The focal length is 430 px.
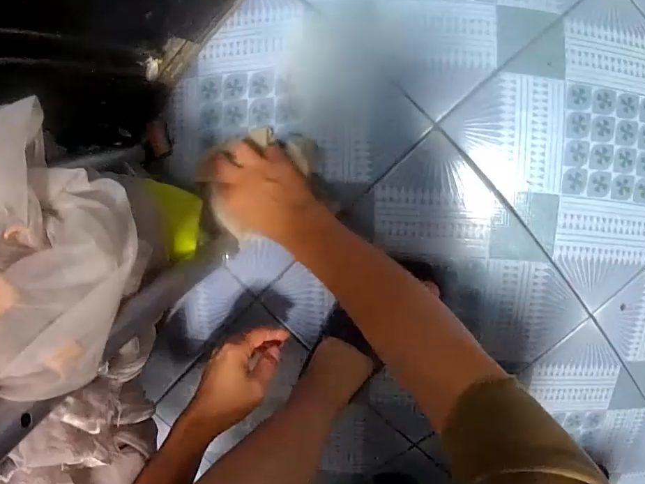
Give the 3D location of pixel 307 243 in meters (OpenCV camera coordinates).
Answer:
(-0.014, 0.001, 0.397)

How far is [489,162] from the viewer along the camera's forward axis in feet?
1.488

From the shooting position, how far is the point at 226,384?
382mm

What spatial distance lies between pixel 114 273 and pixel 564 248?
469 millimetres

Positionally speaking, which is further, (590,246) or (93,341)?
(590,246)

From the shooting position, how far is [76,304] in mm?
199

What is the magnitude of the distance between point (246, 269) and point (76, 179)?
356 mm

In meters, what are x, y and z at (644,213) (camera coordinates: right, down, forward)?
(0.394, -0.045, 0.421)

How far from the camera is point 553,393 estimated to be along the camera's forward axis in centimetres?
50.7

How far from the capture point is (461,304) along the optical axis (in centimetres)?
50.1

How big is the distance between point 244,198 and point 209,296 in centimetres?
18.7

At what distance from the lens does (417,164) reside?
1.552 ft

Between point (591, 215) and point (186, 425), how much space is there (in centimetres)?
49.7

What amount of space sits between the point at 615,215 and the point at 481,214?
0.567 ft

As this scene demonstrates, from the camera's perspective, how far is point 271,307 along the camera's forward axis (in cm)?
56.0

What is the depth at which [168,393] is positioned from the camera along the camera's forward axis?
61.7 centimetres

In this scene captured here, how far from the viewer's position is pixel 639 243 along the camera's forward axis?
432 mm

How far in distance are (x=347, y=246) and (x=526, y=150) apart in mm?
244

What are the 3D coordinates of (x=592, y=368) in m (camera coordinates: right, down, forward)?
(0.367, 0.168, 0.482)
